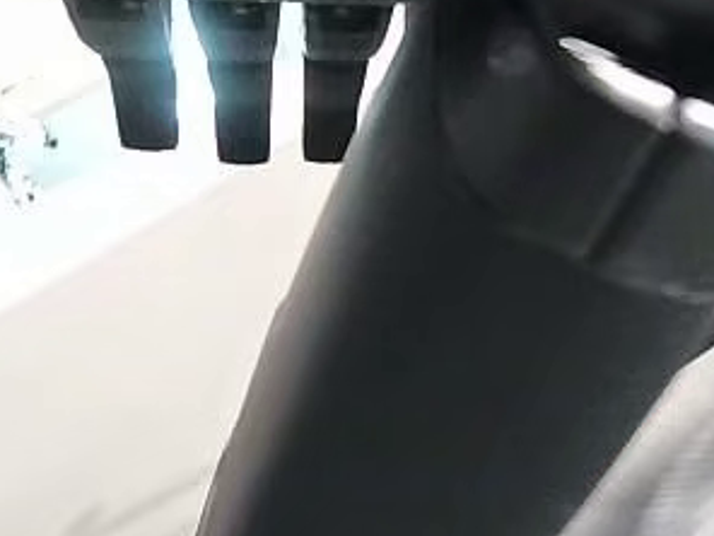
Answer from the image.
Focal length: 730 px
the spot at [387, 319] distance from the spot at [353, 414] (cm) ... 1.1
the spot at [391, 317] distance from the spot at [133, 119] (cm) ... 9.4
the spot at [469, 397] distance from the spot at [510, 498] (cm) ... 1.2
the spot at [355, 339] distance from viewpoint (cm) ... 6.3
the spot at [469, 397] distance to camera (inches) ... 2.5
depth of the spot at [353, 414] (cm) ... 6.7
